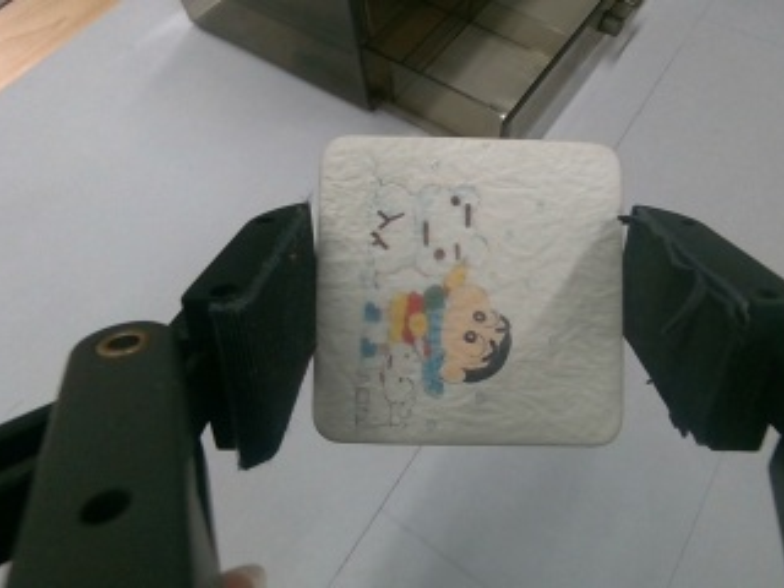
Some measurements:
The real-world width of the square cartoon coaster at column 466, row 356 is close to 6.0cm.
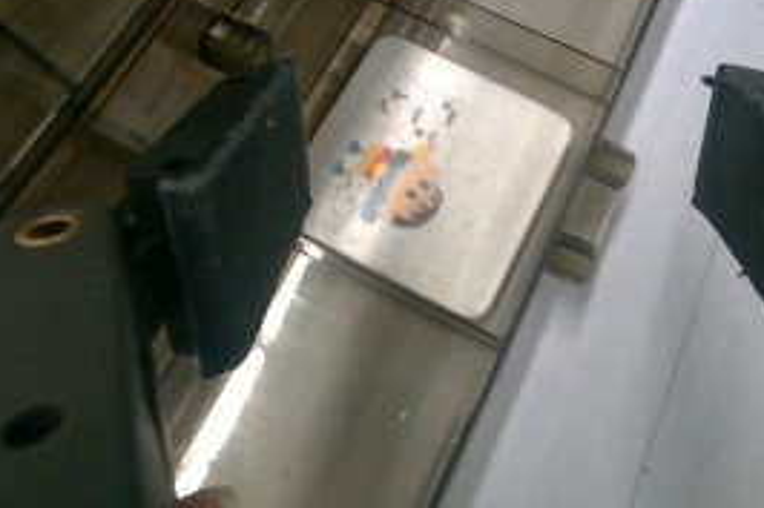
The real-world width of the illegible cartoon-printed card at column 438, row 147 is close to 5.6cm.
